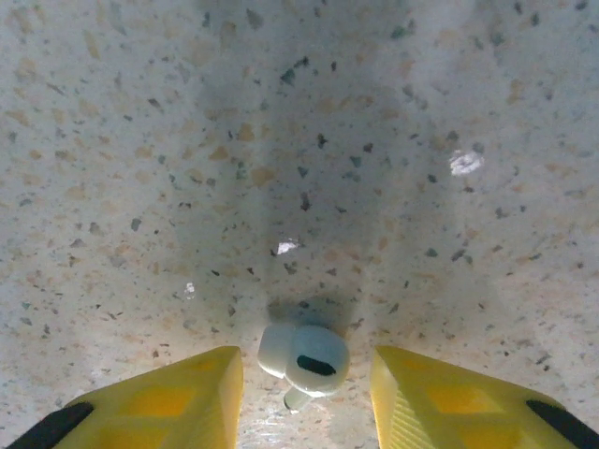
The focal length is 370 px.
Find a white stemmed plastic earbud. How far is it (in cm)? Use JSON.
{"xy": [309, 355], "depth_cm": 8.2}
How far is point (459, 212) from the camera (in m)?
0.072
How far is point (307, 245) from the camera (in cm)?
7.8
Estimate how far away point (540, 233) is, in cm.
7.4
